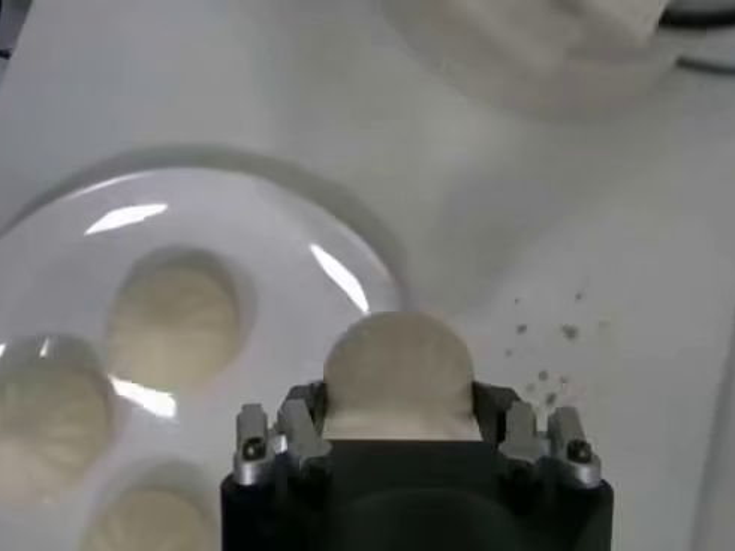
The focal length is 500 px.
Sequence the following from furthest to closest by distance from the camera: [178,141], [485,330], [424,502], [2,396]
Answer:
[485,330], [178,141], [2,396], [424,502]

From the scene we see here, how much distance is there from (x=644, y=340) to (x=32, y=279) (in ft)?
1.48

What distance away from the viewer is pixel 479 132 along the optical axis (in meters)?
0.39

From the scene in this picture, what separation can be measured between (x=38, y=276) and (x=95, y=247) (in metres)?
0.04

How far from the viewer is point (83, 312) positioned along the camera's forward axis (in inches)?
12.81

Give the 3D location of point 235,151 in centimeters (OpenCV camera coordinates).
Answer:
(-9.4, -8.8, 35.7)

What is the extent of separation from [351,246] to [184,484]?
0.641 ft

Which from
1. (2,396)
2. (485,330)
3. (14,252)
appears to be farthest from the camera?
(485,330)

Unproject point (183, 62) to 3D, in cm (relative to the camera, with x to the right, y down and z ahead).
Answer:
(-13.0, -15.1, 35.4)

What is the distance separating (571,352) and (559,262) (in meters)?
0.07

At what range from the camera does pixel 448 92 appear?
38.6cm

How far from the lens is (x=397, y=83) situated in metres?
0.38

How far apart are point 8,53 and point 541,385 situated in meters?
0.93

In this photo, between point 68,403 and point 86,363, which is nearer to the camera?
point 68,403

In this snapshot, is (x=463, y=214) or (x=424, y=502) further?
(x=463, y=214)

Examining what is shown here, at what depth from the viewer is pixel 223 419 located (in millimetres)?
341

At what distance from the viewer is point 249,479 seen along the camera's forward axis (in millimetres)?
143

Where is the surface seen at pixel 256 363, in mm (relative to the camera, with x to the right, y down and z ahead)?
(-77, 61, 346)

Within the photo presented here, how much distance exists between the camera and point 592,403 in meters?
0.39

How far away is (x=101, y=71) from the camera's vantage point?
345 millimetres

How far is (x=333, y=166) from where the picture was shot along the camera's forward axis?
36.8cm

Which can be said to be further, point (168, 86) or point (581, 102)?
point (581, 102)

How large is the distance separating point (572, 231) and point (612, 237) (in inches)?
1.46
